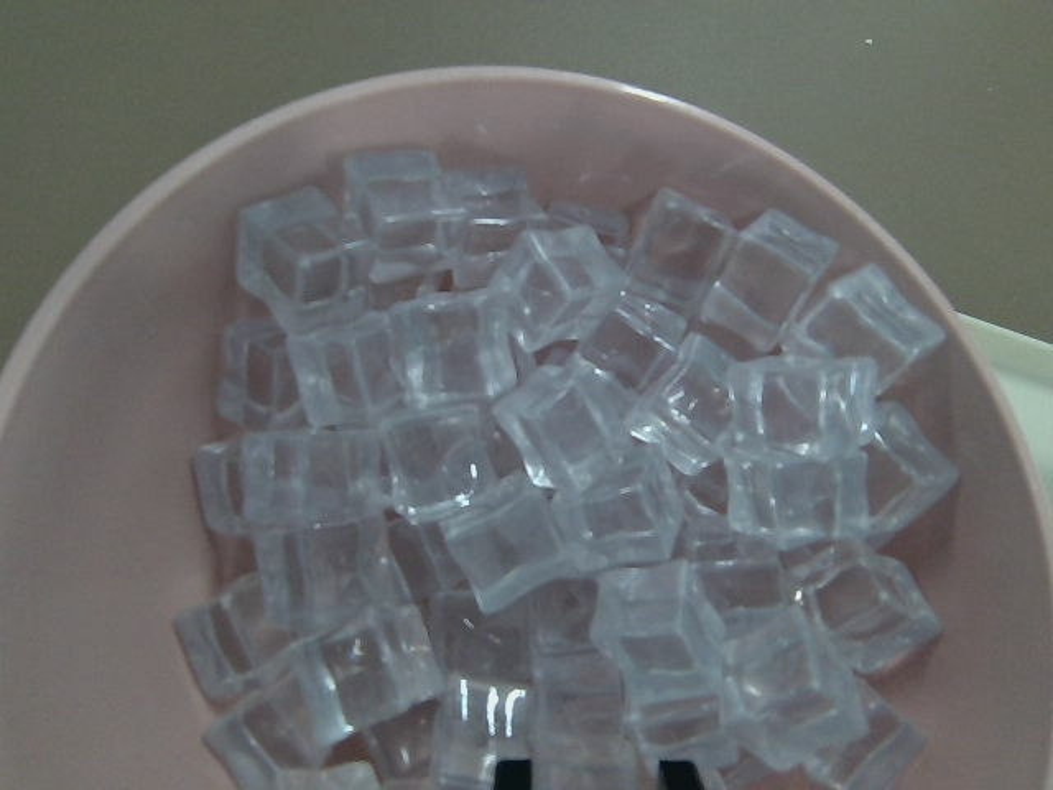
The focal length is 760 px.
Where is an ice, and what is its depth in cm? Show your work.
Pixel: (777, 259)
Edge pixels: (737, 333), (799, 223)
Size in pixels = sqrt((799 - 737)^2 + (333 - 223)^2) = 126 px
Actual size ≈ 3.0 cm
Depth = focal length * actual size / size in pixels = 760 * 3.0 / 126 = 18.1 cm
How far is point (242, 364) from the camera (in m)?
0.176
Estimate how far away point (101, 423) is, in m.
0.147
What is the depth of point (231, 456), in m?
0.174
